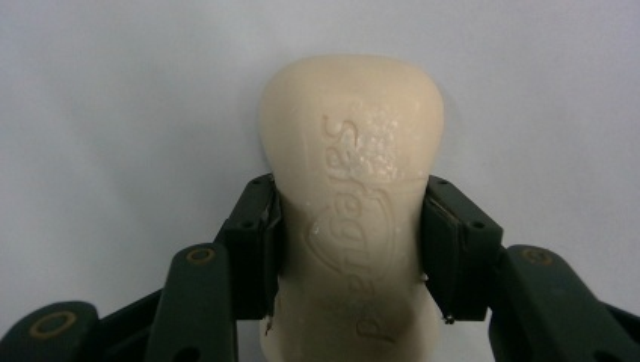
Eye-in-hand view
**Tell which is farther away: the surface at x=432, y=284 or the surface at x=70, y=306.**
The surface at x=432, y=284.

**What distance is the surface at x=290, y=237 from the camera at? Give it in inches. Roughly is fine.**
3 inches.

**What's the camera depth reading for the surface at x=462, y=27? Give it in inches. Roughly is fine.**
4 inches.

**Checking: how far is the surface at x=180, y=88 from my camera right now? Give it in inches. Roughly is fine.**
4 inches.

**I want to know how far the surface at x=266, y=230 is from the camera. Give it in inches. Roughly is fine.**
3 inches.

